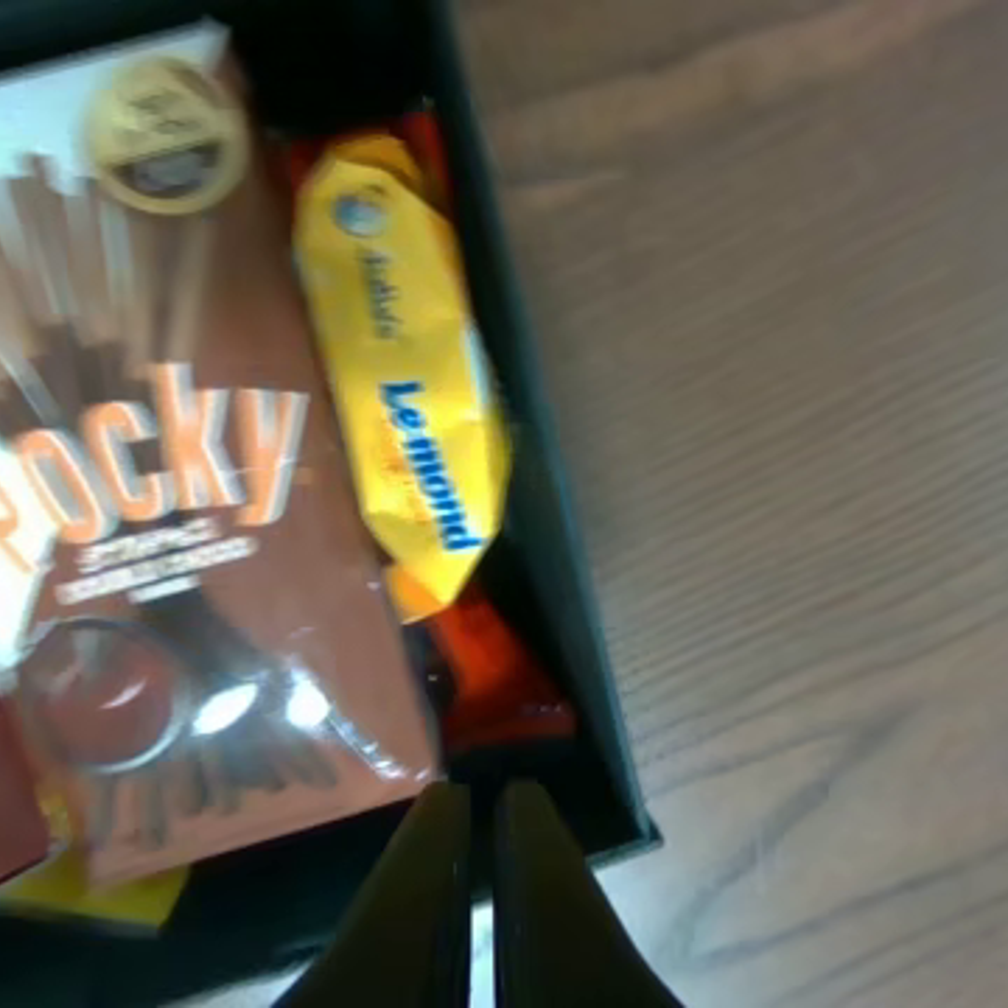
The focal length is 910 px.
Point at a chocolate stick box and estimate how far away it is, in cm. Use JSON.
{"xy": [37, 211], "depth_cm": 14.9}
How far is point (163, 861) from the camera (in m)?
0.181
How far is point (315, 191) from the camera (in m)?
0.151
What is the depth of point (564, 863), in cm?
7.3
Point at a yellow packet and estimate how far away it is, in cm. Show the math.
Pixel: (418, 407)
Endpoints: (348, 140), (461, 582)
Apparent span = sqrt((461 - 348)^2 + (582 - 140)^2) = 456 px
Actual span: about 8.0 cm
Depth = focal length * actual span / apparent span = 910 * 8.0 / 456 = 16.0 cm
